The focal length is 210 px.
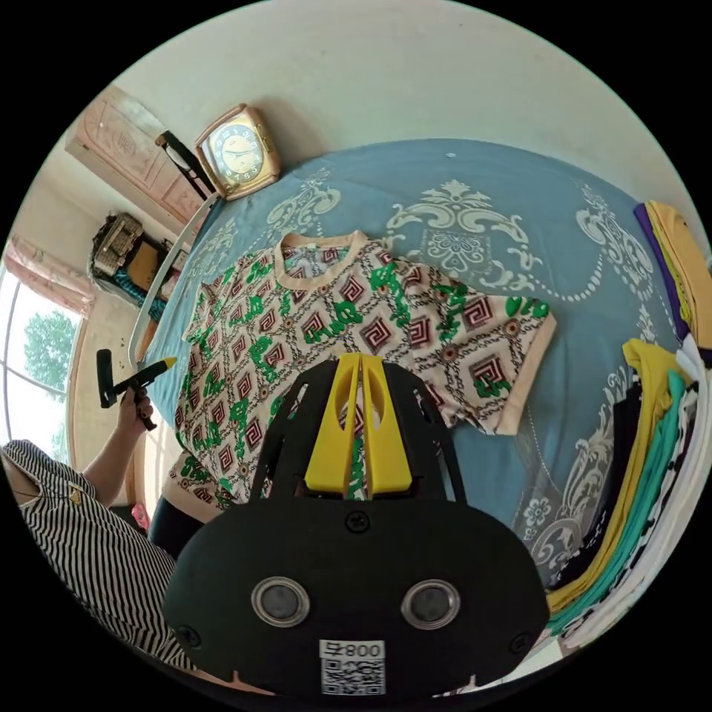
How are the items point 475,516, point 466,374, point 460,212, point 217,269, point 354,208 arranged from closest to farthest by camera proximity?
point 475,516
point 466,374
point 460,212
point 354,208
point 217,269

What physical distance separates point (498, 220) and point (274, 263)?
0.425m

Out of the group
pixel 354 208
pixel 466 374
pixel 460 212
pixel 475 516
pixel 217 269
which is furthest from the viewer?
pixel 217 269

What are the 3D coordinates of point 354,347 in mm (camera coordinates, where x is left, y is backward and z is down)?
(-1, -274, -19)

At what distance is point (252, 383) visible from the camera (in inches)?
12.78

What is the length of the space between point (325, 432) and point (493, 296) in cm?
24.4

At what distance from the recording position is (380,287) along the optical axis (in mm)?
281

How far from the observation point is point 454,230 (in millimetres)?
270

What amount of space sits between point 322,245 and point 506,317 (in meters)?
0.319

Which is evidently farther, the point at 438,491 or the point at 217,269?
the point at 217,269

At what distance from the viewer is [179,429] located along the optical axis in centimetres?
37.3

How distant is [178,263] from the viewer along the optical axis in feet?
4.842

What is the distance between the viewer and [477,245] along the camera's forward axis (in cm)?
25.1

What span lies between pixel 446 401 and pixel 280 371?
9.24 inches

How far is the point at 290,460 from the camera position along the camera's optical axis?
64 mm

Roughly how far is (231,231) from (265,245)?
282mm

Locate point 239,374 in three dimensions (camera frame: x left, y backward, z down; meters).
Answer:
(0.207, -0.342, 0.023)

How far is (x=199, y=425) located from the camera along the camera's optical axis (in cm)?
34.6

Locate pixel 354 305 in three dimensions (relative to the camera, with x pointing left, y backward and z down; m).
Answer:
(0.000, -0.291, -0.080)

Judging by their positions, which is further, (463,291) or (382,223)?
(382,223)

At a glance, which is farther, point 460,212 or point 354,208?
point 354,208

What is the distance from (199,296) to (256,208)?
343mm

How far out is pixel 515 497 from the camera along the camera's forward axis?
0.158m
